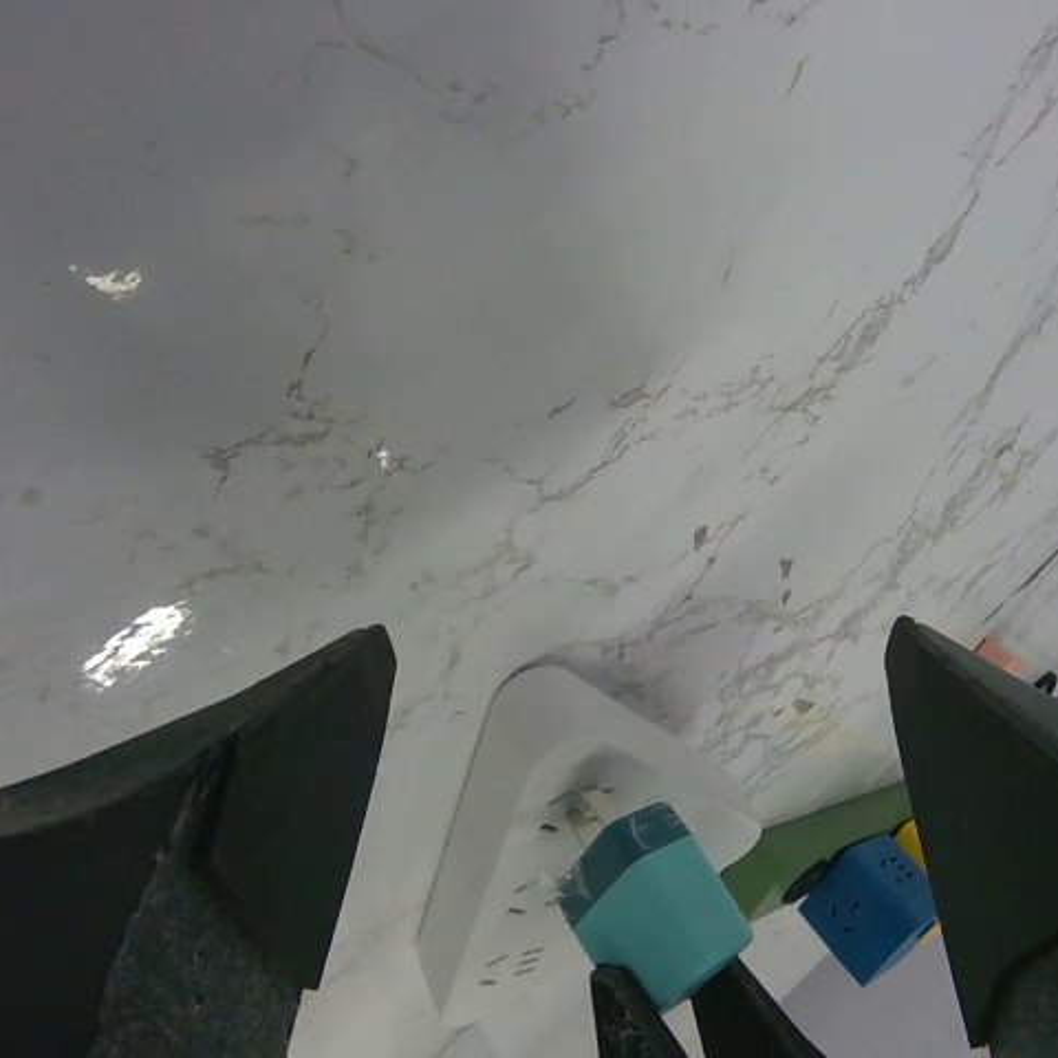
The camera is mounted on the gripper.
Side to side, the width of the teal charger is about 4.2 cm.
